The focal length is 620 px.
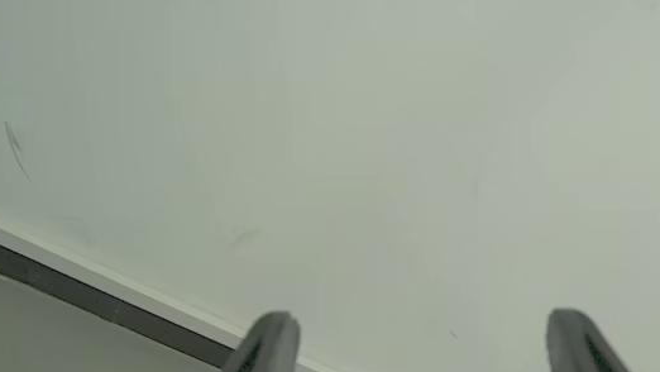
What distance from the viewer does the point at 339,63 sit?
2.062ft

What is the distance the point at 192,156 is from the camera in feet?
2.261

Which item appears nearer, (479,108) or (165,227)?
(479,108)

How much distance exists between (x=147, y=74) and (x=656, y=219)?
1.806 feet

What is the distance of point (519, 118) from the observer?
61.6 centimetres

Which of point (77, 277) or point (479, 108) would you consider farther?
point (77, 277)

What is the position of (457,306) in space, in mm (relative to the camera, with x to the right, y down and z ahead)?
(149, 141, 705)

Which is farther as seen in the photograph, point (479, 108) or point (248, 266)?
point (248, 266)

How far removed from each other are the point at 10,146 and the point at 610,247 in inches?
26.15

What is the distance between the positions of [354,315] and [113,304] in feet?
0.961

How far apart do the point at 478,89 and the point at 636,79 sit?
152 millimetres

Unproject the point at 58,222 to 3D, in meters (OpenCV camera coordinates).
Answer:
(-0.309, 0.044, 0.746)

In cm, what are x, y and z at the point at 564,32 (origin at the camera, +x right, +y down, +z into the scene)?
(22.0, -14.5, 58.0)

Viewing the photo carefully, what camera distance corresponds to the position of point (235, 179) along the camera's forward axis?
691 millimetres

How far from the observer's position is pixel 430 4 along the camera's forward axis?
59.4 cm

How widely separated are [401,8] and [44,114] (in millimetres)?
389

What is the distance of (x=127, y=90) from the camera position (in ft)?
2.216

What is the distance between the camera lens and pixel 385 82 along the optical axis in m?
0.627

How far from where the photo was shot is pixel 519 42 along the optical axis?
592 mm

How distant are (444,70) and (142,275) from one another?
42.4 cm

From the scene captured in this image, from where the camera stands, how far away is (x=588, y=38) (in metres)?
0.579
